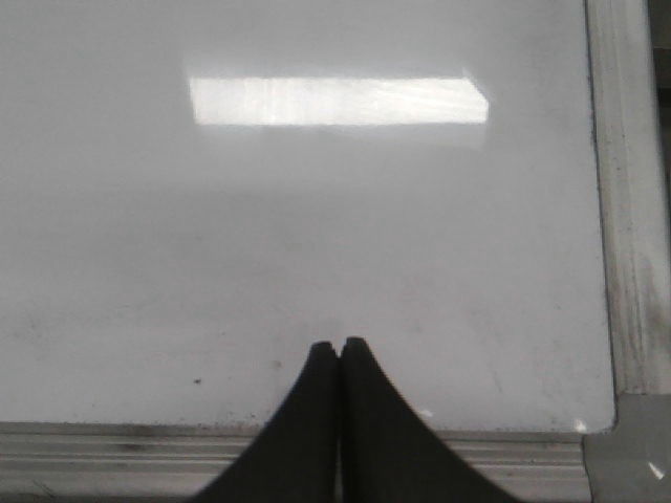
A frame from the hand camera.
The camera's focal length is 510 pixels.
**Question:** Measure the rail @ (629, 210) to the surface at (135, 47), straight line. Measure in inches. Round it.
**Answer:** About 6 in

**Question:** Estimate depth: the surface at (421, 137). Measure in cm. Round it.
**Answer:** About 16 cm

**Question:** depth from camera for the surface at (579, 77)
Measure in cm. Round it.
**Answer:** About 17 cm

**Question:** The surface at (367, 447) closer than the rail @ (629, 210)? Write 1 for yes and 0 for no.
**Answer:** 1

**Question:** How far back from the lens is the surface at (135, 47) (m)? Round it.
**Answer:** About 0.16 m

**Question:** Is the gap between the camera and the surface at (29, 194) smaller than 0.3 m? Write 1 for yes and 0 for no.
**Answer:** 1

